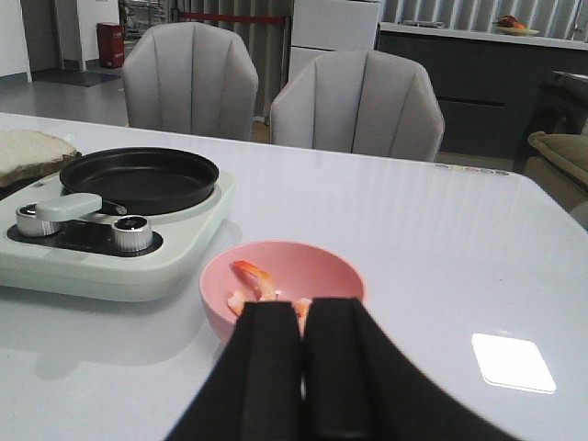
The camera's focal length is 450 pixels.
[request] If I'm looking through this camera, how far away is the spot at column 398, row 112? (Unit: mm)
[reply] 1272mm
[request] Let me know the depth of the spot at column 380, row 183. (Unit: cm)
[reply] 75.8cm
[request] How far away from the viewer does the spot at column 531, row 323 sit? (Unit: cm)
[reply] 43.6cm
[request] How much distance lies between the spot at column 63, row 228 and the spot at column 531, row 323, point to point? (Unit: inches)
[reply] 17.3in
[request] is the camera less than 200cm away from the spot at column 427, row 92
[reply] Yes
